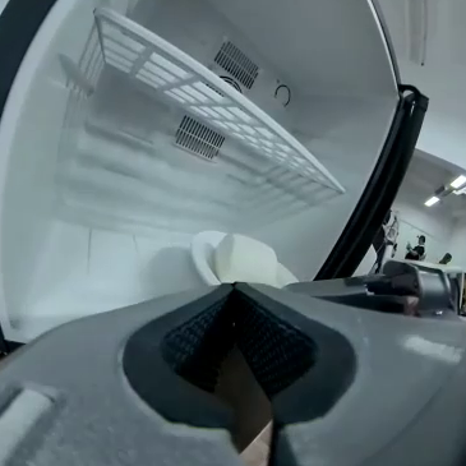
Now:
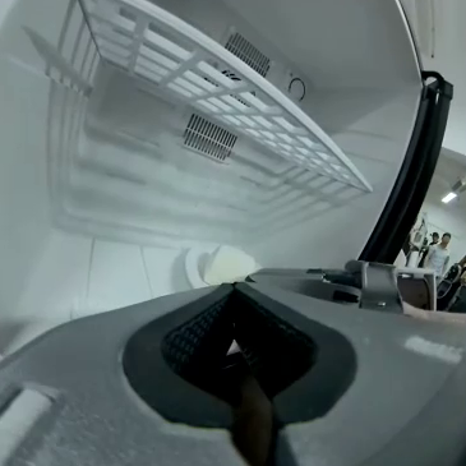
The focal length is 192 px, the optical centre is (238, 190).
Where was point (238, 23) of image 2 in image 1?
[230, 32]
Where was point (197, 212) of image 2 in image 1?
[185, 206]
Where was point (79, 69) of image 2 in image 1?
[89, 76]
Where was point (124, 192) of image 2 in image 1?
[119, 186]
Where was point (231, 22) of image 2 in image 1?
[224, 31]
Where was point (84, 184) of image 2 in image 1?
[83, 178]
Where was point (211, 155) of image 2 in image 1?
[200, 153]
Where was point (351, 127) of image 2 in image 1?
[330, 132]
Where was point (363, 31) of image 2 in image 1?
[345, 47]
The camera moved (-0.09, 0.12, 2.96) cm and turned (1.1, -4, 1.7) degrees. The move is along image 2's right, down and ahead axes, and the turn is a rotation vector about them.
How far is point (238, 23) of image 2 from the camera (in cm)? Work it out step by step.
Match in image 1: (230, 32)
Lens distortion: too large to triangulate
Depth ≈ 24.8 cm
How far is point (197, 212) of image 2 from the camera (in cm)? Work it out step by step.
Match in image 1: (185, 206)
Lens distortion: small
Corrected for the turn = (185, 206) rotated by (-1.1, 4, -1.7) degrees = (200, 211)
Disparity in x = 200 - 197 = 3 px, too small to triangulate
Depth ≈ 32.7 cm
